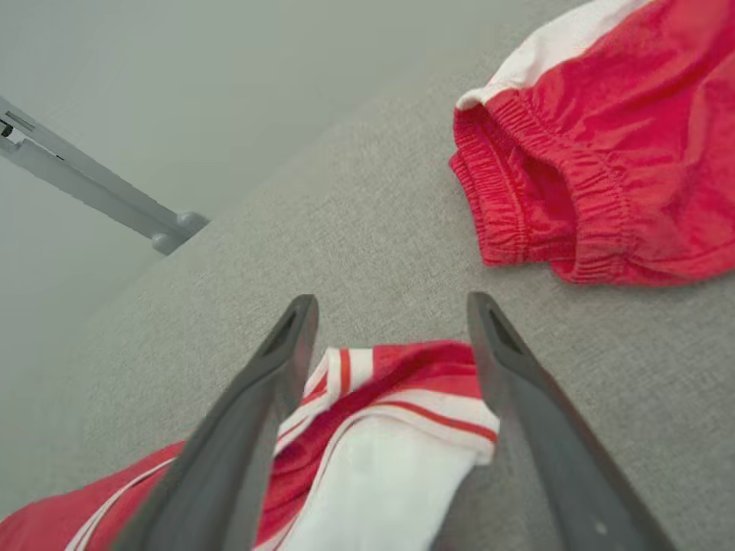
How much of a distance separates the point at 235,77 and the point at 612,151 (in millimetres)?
562

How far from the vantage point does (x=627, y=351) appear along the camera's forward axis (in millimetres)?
141

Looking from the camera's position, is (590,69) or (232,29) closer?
(590,69)

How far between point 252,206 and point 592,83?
26.6cm

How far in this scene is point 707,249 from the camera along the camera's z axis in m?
0.13

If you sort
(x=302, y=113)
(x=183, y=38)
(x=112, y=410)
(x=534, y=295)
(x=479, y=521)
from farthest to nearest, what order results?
(x=302, y=113)
(x=183, y=38)
(x=112, y=410)
(x=534, y=295)
(x=479, y=521)

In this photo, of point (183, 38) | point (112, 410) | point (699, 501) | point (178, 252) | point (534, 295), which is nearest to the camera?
point (699, 501)

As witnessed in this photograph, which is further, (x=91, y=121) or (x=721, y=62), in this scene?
(x=91, y=121)

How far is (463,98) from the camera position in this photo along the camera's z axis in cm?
18.5

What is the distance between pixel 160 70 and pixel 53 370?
0.41 metres

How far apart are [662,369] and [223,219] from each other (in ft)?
1.11

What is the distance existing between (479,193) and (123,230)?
0.70 meters

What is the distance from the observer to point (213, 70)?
1.783 feet

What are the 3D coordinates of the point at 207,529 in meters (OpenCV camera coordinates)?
(-0.023, 0.037, 0.054)

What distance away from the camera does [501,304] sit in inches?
6.82

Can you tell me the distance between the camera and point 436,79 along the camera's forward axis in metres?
0.29

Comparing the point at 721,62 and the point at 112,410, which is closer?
the point at 721,62

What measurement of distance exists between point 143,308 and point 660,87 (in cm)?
38.8

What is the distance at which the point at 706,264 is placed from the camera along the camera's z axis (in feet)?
0.42

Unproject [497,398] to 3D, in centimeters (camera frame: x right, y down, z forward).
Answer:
(2.8, 2.7, 8.2)

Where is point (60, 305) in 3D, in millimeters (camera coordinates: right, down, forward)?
(-606, 60, 742)

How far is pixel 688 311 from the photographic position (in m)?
0.14

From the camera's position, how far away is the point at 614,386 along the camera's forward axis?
0.14 m
